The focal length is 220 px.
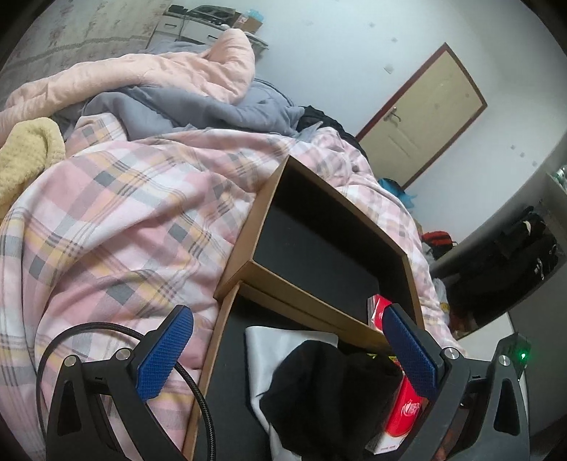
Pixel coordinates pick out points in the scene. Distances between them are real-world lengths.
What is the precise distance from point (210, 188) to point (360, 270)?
327 mm

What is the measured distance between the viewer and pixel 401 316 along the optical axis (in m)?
0.087

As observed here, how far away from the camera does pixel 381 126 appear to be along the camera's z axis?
1.885m

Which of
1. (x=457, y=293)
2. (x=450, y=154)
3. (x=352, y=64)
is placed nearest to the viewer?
(x=457, y=293)

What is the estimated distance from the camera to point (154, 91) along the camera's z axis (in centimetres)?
25.2

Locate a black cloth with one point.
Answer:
[331,389]

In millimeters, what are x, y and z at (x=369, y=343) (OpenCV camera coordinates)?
(102, 133, 228)

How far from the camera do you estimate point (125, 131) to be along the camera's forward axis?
22.5cm

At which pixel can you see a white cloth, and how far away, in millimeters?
[269,342], 181 millimeters

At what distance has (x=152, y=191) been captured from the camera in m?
0.156

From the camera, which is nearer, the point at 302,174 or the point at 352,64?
the point at 302,174

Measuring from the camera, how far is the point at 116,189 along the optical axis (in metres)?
0.134

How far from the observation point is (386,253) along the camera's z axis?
16.59 inches

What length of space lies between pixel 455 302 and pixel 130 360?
1627 millimetres

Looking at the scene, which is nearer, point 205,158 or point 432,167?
point 205,158

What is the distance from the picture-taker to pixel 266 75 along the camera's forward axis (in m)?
1.664

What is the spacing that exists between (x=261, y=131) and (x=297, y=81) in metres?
1.689

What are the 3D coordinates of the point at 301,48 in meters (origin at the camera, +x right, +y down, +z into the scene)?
(0.148, -1.586, 1.471)

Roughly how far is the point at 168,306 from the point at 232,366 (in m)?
0.071
